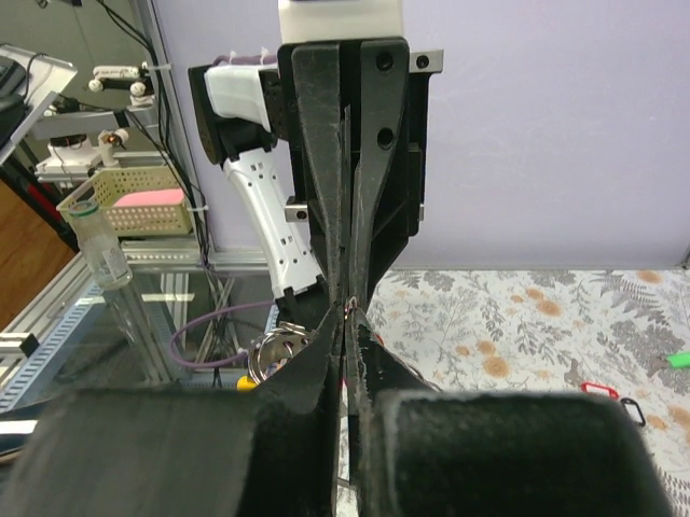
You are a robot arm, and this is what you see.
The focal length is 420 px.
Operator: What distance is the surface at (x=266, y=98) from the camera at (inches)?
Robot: About 14.2 inches
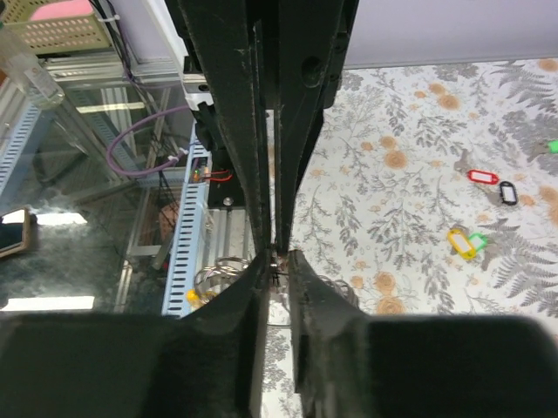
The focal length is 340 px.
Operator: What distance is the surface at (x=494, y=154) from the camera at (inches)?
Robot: About 22.7 inches
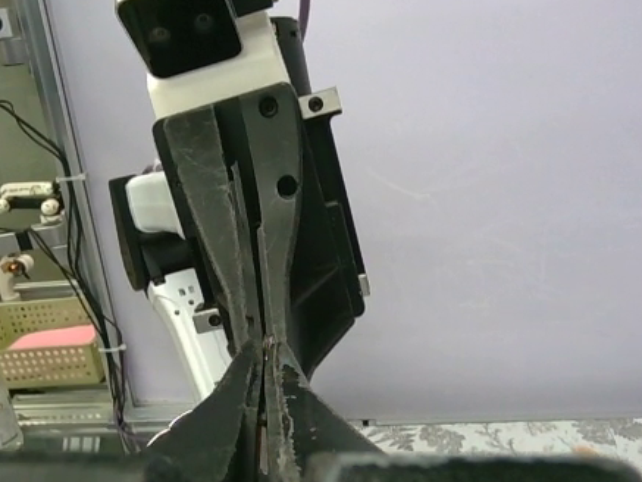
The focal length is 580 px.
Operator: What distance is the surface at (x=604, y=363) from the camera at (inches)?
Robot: About 33.5 inches
